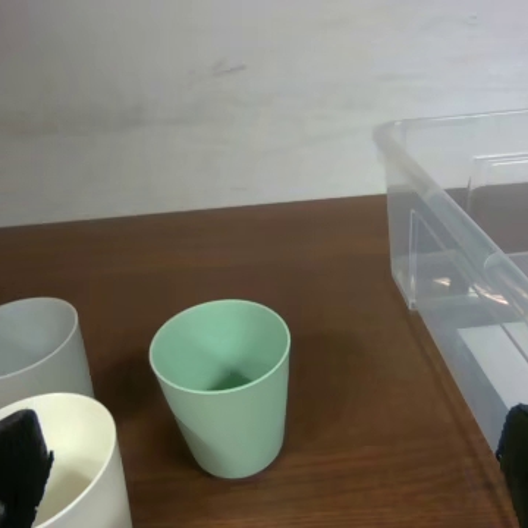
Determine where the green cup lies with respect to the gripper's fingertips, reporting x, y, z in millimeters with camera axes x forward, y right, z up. (209, -36, -18)
